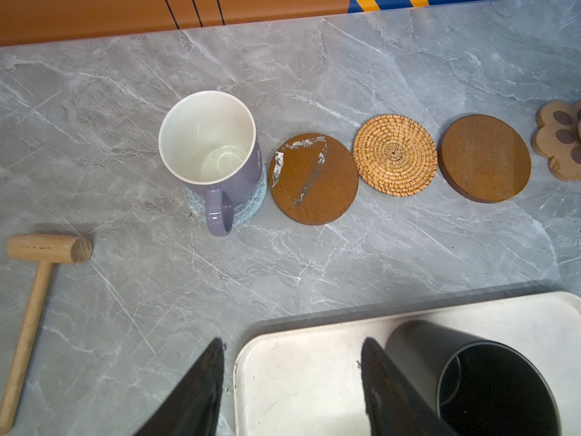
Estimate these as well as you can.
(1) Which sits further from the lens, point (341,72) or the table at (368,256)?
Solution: point (341,72)
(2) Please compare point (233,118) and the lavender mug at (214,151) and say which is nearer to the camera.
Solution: point (233,118)
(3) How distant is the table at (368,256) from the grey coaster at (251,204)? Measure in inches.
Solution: approximately 5.9 in
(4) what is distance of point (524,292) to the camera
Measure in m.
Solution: approximately 0.271 m
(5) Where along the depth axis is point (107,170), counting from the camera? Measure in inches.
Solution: approximately 12.3 in
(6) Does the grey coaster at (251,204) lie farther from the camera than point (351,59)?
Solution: no
